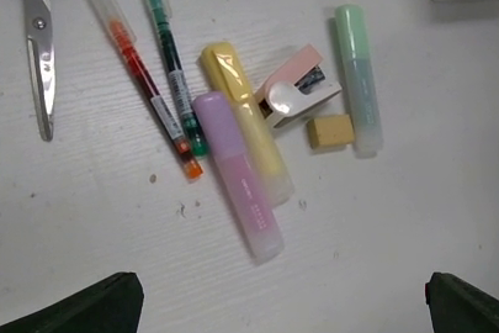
If you widened the canvas to add room next to the red pen at (139,75) on the side away from the white-pink stapler, which edge would you extend, right or left?
left
After a horizontal flip of the picture, would the white-pink stapler sit further to the left or right than the red pen at (139,75)?
left
To grab the yellowish block at (333,131) from the side while staying clear of the green pen at (170,57), approach from its right or left side, camera's view?
right
If a gradient fades the image to black at its bottom edge, which of the yellowish block at (333,131) or the red pen at (139,75) would be dimmed more?
the yellowish block
Reading this photo right to left, which comes first, the green pen at (170,57) or the yellowish block at (333,131)?
the yellowish block
